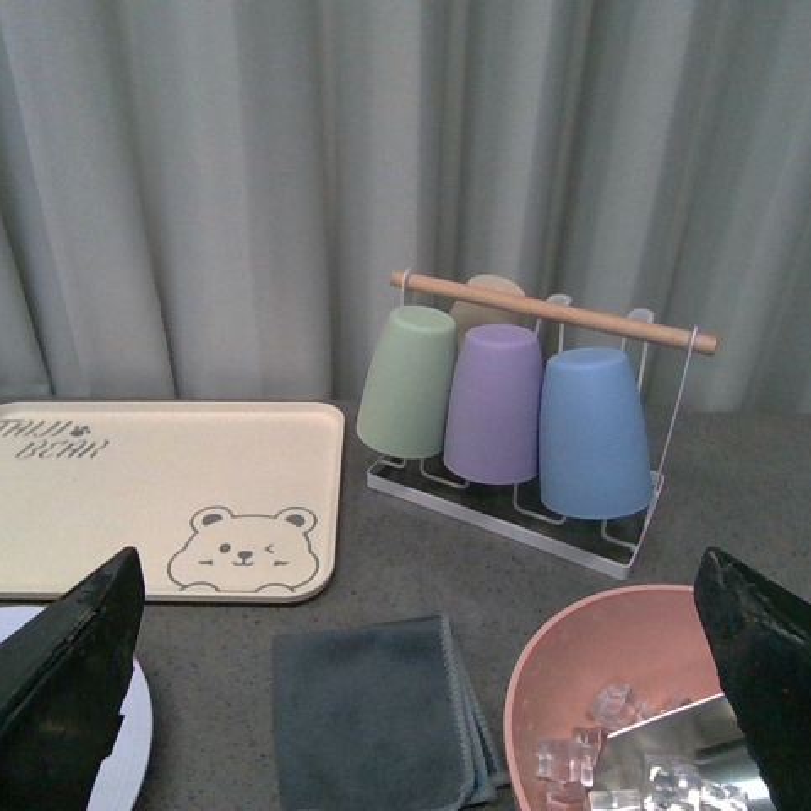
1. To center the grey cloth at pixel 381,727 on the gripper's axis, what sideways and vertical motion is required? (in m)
You'd move 0.009 m right and 0.287 m down.
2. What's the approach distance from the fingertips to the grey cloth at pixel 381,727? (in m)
About 0.173 m along the axis.
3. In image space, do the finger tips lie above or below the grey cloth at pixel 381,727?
In the image, the finger tips are above the grey cloth at pixel 381,727.
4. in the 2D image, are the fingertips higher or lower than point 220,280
The fingertips are lower in the 2D image.
